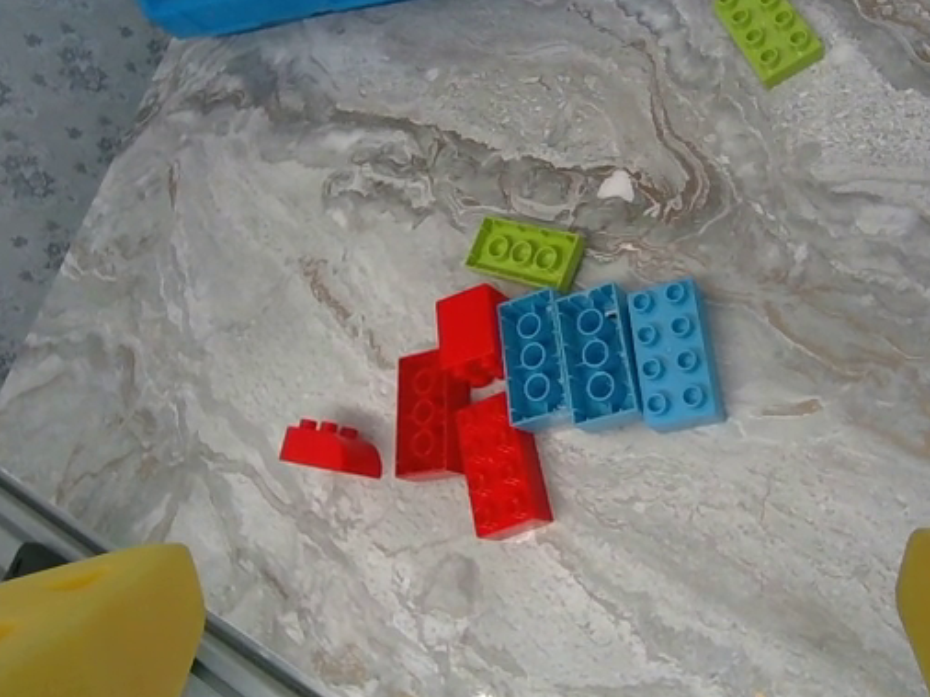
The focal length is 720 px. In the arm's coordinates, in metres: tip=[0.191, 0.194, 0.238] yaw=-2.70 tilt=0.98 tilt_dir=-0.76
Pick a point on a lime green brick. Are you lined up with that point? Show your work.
Lime green brick: pixel (524, 251)
Where the gripper would land if lowered straight down: (830, 609)
Gap right in the image ≈ -0.123 m
Gap up in the image ≈ 0.182 m
Image right, in the arm's axes = (cos(yaw), sin(yaw)) = (cos(-2.70), sin(-2.70)) = (-0.904, -0.427)
Image up, in the arm's axes = (-sin(yaw), cos(yaw)) = (0.427, -0.904)
Move = gap right × image right + gap up × image up = -0.123 × (-0.904, -0.427) + 0.182 × (0.427, -0.904) = (0.189, -0.112) m
New position = tip + move = (0.191, 0.194) + (0.189, -0.112) = (0.380, 0.082) m
Distance to move = √(0.189² + (-0.112)²) = 0.220 m
Lined up (within 0.02 m)? 0.220 ≥ 0.02, so no
